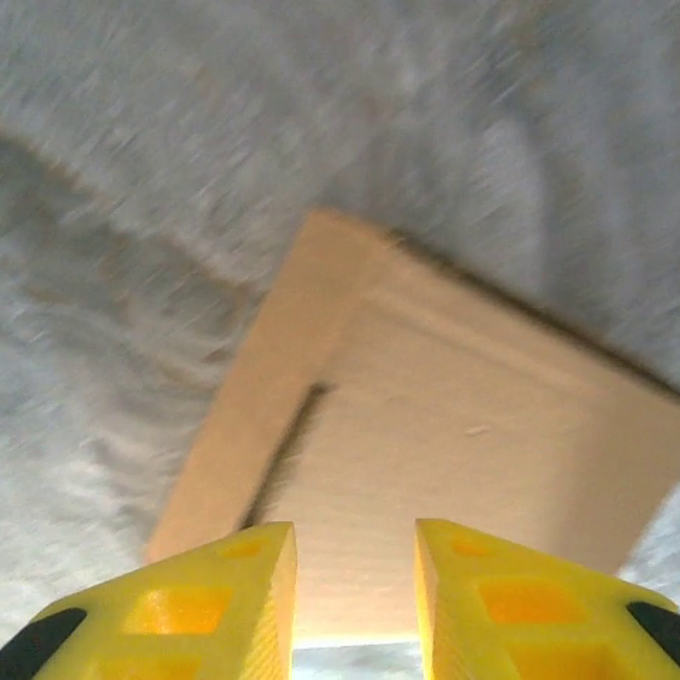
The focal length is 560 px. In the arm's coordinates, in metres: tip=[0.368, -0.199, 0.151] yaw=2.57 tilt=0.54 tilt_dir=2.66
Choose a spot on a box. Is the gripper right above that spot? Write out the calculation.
Box: pixel (451, 425)
Spot straight below the gripper: (161, 317)
Error right in the picture: about 0.090 m
Error up in the picture: about -0.043 m
Picture right, in the arm's axes = (cos(yaw), sin(yaw)) = (cos(2.57), sin(2.57)) = (-0.841, 0.541)
Picture up, in the arm's axes = (-sin(yaw), cos(yaw)) = (-0.541, -0.841)
Move = error right * picture right + error up * picture up = 0.090 * (-0.841, 0.541) + (-0.043) * (-0.541, -0.841) = (-0.052, 0.085) m
Goal = tip + move = (0.368, -0.199) + (-0.052, 0.085) = (0.316, -0.114) m
Distance to move = sqrt((-0.052)^2 + 0.085^2) = 0.100 m
Lined up (within 0.02 m)? 0.100 >= 0.02, so no
